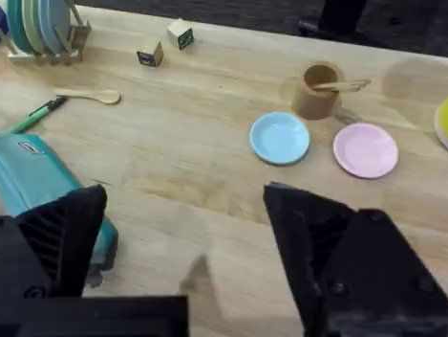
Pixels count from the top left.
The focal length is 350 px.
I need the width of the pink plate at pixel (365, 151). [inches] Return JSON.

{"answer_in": 3.2}

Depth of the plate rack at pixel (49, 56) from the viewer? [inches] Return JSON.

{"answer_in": 22.9}

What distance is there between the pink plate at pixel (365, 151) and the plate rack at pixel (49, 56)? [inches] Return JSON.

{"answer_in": 19.9}

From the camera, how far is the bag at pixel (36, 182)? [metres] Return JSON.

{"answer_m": 0.415}

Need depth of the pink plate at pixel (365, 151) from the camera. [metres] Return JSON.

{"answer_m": 0.459}

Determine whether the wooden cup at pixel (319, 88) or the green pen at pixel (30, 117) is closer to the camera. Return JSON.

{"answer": "wooden cup"}

